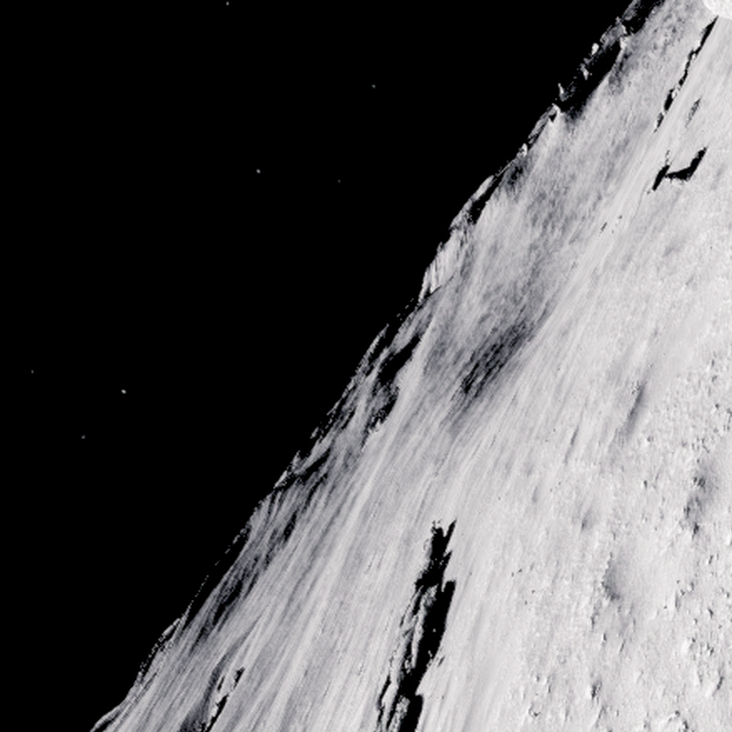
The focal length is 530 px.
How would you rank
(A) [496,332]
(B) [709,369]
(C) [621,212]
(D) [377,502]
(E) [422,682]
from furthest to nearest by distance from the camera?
(A) [496,332] → (D) [377,502] → (C) [621,212] → (E) [422,682] → (B) [709,369]

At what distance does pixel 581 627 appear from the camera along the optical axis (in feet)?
14.0

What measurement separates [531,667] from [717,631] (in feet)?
8.69

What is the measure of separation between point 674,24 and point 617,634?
257 feet

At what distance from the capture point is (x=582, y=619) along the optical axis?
432cm

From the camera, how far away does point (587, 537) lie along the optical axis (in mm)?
5187

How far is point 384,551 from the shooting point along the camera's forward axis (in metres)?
33.4

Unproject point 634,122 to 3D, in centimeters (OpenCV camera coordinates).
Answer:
(2829, -2528, 5801)

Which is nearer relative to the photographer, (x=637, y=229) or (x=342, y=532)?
(x=637, y=229)

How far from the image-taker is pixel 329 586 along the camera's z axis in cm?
5225

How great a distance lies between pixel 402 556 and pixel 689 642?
25.6m

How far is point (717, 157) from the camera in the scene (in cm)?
810

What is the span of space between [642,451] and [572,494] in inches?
65.3

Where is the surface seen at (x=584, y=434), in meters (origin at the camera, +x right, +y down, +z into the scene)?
(3.04, 0.98, 7.35)

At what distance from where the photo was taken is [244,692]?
229 ft

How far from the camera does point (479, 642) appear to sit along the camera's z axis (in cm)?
706

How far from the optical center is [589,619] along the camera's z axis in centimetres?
420

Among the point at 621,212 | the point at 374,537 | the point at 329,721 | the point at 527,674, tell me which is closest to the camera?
the point at 527,674

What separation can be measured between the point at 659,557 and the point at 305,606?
7364 centimetres

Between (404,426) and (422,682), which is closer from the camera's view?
(422,682)

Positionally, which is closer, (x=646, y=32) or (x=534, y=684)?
(x=534, y=684)

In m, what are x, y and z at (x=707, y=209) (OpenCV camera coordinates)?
(4.47, -2.01, 7.13)

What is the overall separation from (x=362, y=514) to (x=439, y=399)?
1502 centimetres
